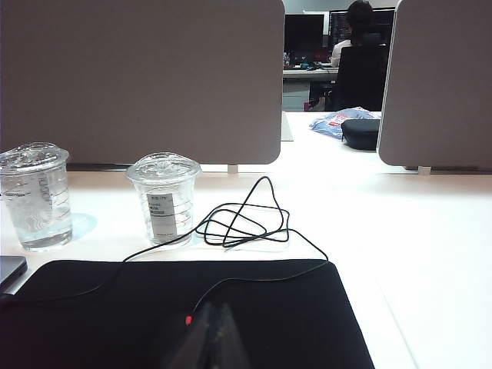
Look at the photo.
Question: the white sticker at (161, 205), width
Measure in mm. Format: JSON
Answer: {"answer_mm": 31}

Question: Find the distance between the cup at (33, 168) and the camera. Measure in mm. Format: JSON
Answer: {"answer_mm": 427}

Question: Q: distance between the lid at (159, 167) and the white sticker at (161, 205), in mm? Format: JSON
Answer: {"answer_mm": 53}

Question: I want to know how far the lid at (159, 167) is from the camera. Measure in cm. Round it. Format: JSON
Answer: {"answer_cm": 46}

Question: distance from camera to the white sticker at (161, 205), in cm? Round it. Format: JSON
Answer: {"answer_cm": 45}

